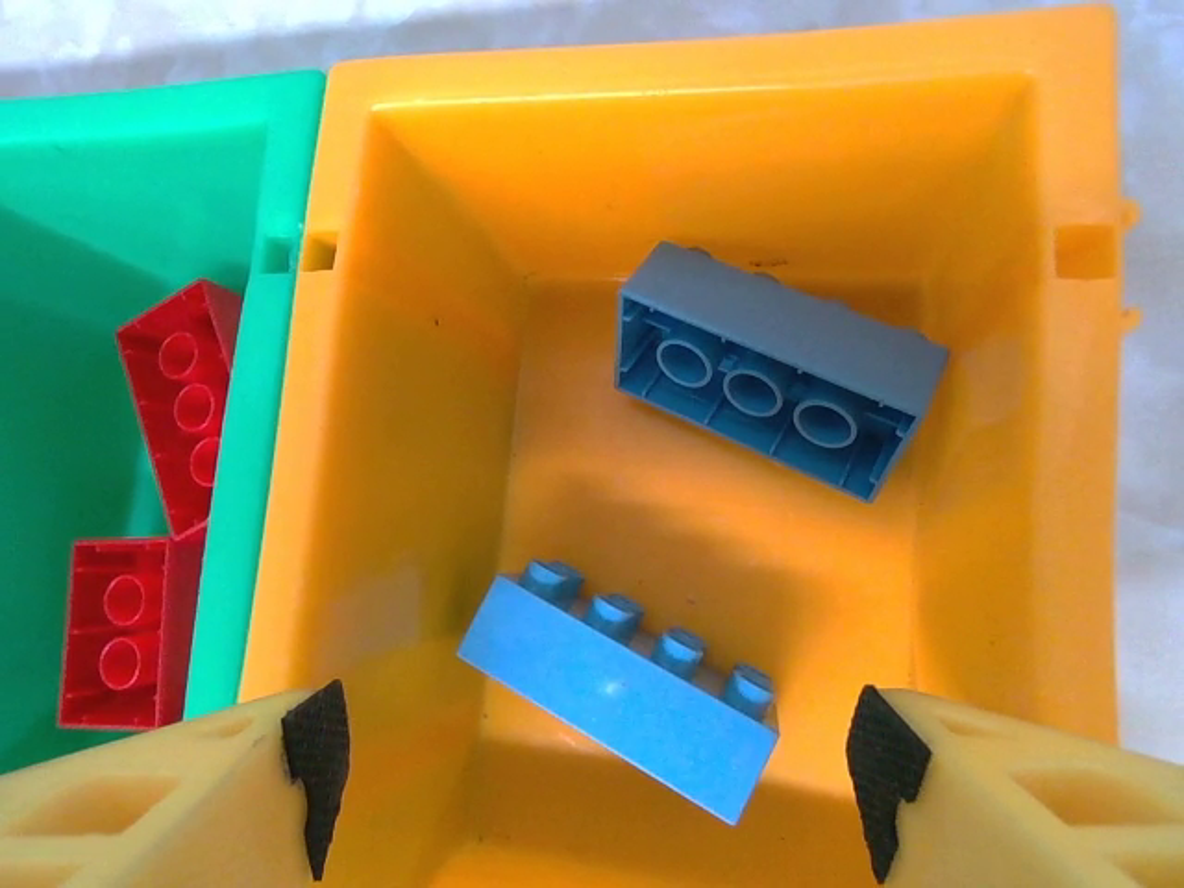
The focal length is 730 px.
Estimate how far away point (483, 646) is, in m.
0.152
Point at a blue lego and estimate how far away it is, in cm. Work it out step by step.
Location: (824, 387)
Edges: (620, 295), (914, 427)
Size in the image = √((914 - 620)² + (427 - 295)²) = 322 px
Actual size ≈ 6.6 cm
Depth = focal length × actual size / size in the image = 730 × 6.6 / 322 = 15.0 cm
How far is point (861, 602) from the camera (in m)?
0.164
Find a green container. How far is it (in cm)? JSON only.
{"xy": [87, 241], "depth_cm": 19.8}
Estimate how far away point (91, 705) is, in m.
0.190
